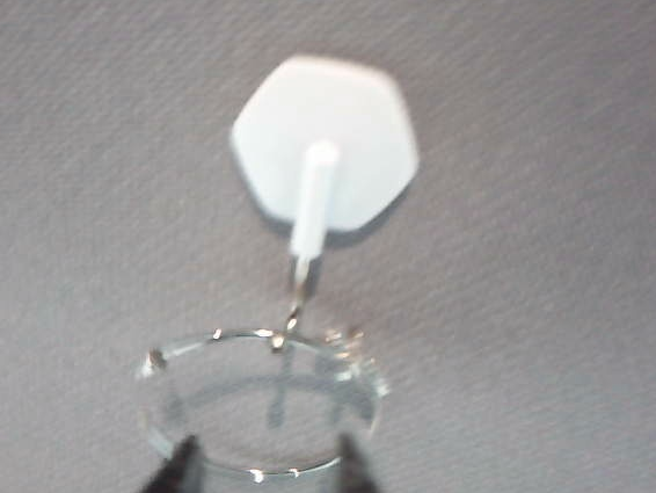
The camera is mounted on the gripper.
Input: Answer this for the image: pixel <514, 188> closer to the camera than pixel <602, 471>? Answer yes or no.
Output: yes
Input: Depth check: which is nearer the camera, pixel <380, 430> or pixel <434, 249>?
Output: pixel <434, 249>
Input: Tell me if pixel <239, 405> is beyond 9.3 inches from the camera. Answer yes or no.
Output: no
